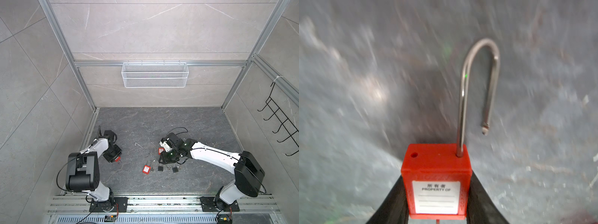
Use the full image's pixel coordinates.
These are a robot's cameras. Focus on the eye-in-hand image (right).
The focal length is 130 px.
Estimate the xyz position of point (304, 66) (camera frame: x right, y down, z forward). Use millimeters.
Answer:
(-72, -21, 56)

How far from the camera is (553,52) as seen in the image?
76mm

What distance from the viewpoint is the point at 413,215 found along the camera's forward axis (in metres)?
0.083

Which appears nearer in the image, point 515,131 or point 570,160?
point 515,131

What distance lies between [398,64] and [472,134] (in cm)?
6.6

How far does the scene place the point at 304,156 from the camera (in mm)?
80

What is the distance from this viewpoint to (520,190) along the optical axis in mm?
144

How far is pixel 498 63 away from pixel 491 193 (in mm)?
124

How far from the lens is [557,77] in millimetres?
85

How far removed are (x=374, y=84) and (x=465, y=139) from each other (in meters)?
0.070

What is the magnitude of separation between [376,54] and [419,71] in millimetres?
23

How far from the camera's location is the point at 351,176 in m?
0.095

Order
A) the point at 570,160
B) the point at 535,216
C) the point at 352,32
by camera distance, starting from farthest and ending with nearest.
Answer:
the point at 535,216 → the point at 570,160 → the point at 352,32

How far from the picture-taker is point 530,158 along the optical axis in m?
0.121

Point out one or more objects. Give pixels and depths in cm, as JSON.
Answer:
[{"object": "red padlock", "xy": [435, 164], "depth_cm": 7.0}]

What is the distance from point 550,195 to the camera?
0.159 meters

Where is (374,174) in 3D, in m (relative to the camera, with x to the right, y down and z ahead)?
(-0.060, 0.046, 0.098)

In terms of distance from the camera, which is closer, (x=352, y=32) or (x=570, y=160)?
(x=352, y=32)
